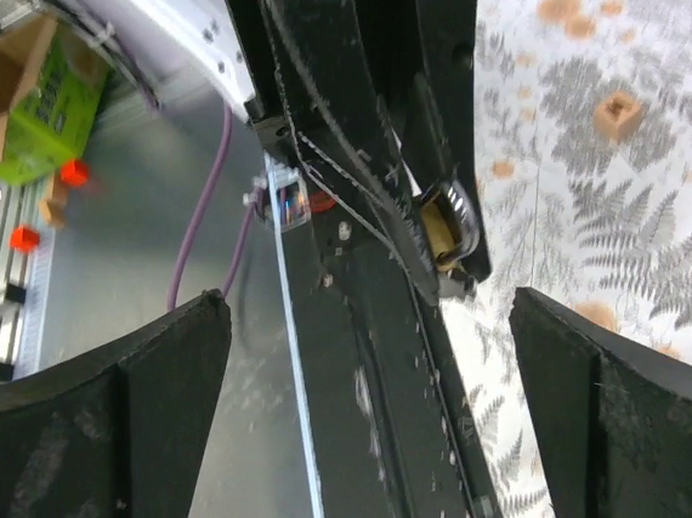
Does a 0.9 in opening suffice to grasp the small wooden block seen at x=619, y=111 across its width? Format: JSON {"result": false}
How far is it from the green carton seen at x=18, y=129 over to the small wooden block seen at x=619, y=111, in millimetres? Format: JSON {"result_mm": 730}
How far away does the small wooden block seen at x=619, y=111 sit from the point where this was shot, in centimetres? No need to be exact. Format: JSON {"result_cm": 47}
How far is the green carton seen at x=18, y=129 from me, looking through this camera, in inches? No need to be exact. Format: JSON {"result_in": 27}
